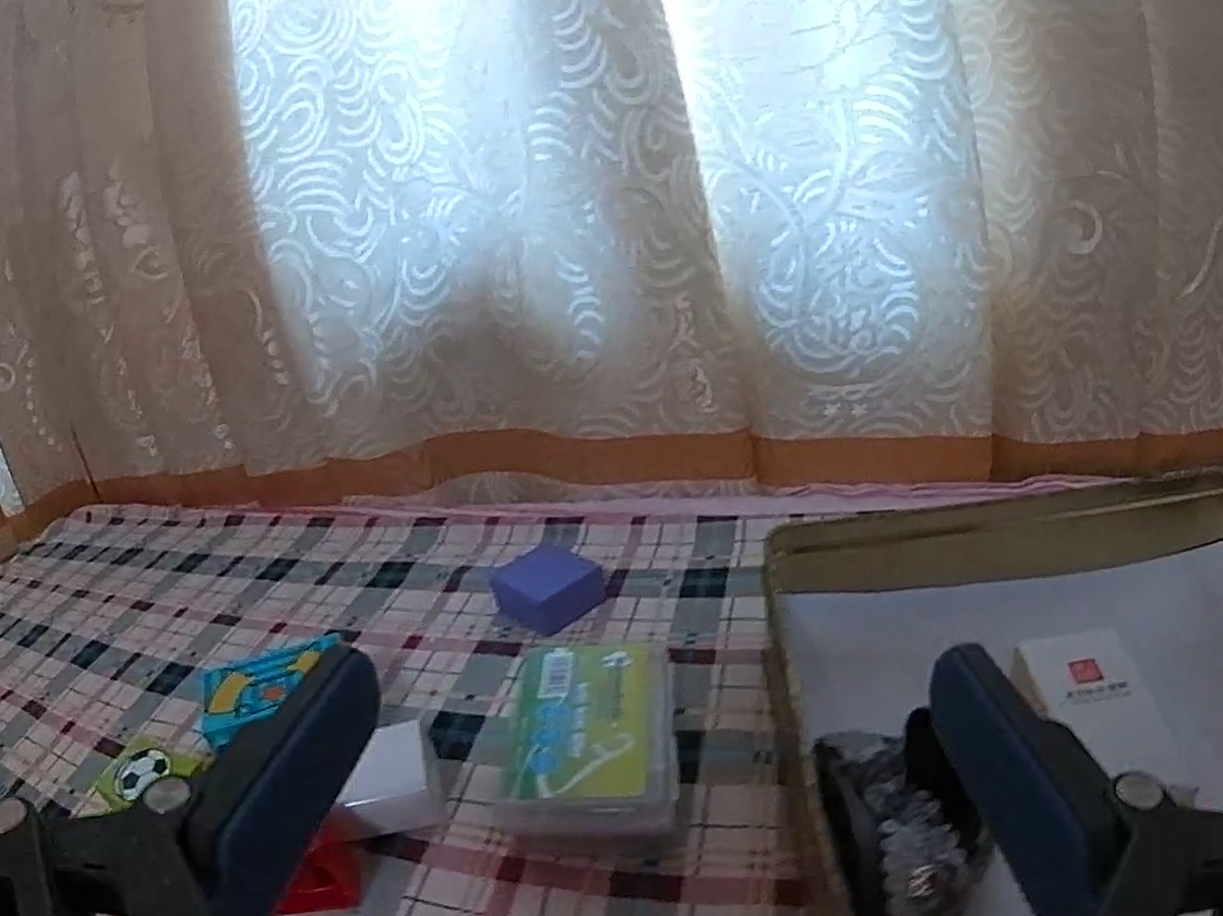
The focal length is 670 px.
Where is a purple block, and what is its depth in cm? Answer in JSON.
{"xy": [550, 583], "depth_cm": 28.7}
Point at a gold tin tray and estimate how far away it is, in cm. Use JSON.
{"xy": [998, 545], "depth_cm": 25.3}
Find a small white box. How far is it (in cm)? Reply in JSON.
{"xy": [393, 779], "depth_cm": 18.2}
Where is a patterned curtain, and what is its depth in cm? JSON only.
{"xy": [618, 149], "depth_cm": 29.9}
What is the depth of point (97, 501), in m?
0.470
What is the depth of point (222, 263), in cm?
34.6
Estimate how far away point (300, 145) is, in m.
0.312
